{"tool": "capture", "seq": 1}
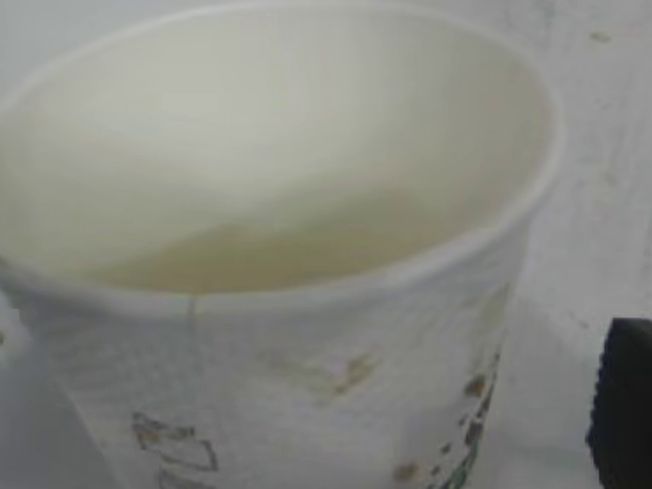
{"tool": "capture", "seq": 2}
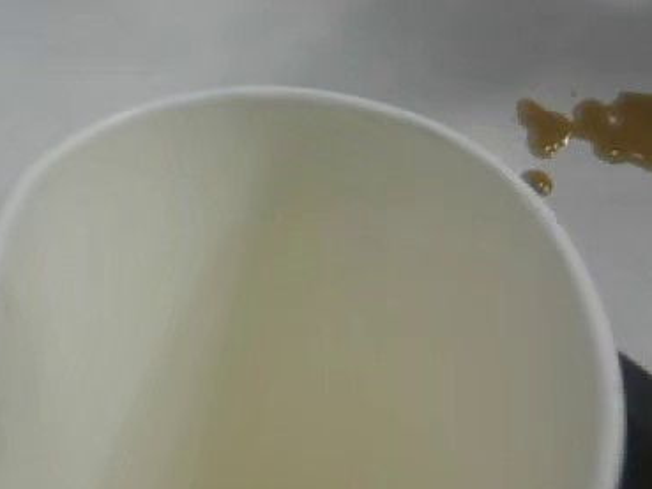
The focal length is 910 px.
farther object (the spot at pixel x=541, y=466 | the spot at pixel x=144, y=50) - the spot at pixel x=144, y=50
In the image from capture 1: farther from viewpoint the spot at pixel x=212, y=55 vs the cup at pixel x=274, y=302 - the spot at pixel x=212, y=55
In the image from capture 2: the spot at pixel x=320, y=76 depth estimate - 0.262 m
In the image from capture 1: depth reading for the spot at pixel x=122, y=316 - 0.102 m
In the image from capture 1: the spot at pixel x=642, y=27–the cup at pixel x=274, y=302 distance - 0.093 m
